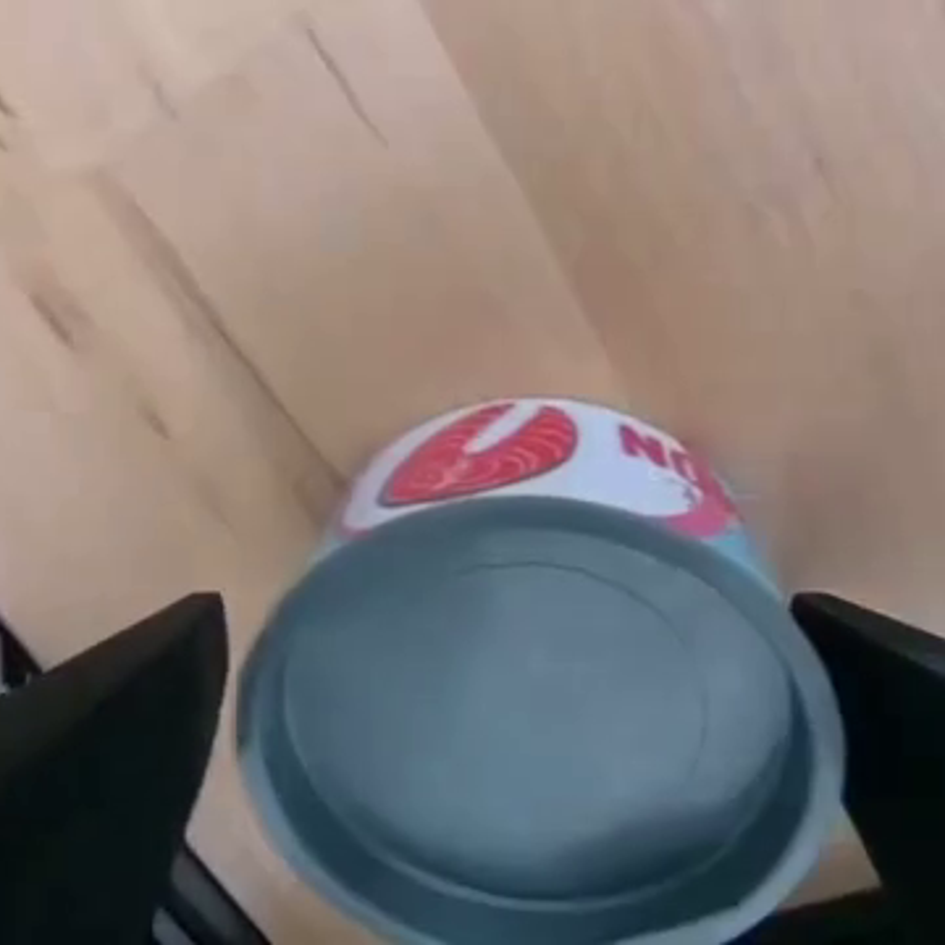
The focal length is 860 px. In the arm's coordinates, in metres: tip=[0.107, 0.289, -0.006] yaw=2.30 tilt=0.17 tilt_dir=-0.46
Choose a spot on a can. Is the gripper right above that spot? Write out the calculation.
Can: at (542, 731)
Where the gripper would land: (521, 625)
Offset right in the image ≈ 0.003 m
Offset up in the image ≈ -0.004 m
Image right, in the arm's axes = (cos(yaw), sin(yaw)) = (cos(2.30), sin(2.30)) = (-0.666, 0.746)
Image up, in the arm's axes = (-sin(yaw), cos(yaw)) = (-0.746, -0.666)
Move = offset right × image right + offset up × image up = 0.003 × (-0.666, 0.746) + (-0.004) × (-0.746, -0.666) = (0.001, 0.005) m
New position = tip + move = (0.107, 0.289) + (0.001, 0.005) = (0.108, 0.294) m
Distance to move = √(0.001² + 0.005²) = 0.005 m
Lined up (within 0.02 m)? 0.005 < 0.02, so yes
